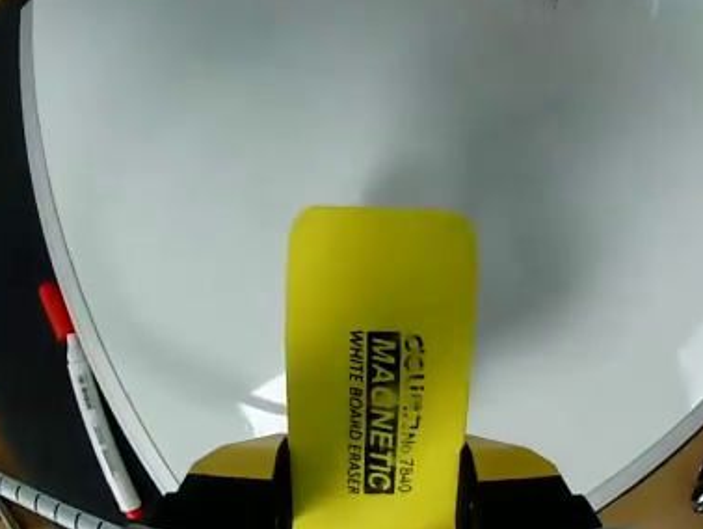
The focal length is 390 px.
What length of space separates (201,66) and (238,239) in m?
0.105

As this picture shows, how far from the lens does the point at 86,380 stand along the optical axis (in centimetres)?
18.9

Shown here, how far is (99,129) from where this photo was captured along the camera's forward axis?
19.7cm

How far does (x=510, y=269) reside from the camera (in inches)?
6.74

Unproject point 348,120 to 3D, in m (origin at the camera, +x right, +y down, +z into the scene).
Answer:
(-0.002, -0.070, 0.181)

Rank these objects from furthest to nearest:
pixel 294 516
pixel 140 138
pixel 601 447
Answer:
1. pixel 140 138
2. pixel 601 447
3. pixel 294 516

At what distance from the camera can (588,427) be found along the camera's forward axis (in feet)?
0.540

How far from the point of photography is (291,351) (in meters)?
0.090

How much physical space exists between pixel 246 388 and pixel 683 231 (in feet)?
0.824

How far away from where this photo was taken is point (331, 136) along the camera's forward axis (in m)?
0.181

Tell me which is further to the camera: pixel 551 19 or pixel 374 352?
pixel 551 19

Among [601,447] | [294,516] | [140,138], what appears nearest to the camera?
[294,516]

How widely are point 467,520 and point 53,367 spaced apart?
25.2 centimetres

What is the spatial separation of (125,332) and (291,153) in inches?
5.19

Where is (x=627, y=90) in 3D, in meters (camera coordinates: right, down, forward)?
(0.155, -0.101, 0.166)

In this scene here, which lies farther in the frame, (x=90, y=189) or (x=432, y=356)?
(x=90, y=189)

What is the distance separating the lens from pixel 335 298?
3.57 inches

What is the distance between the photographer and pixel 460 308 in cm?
9.0

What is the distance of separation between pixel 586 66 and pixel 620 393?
18.0cm

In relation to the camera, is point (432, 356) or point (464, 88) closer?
point (432, 356)

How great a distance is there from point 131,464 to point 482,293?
226mm

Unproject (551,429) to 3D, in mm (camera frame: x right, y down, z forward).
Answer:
(100, 83, 167)

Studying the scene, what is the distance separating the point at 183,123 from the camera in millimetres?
190
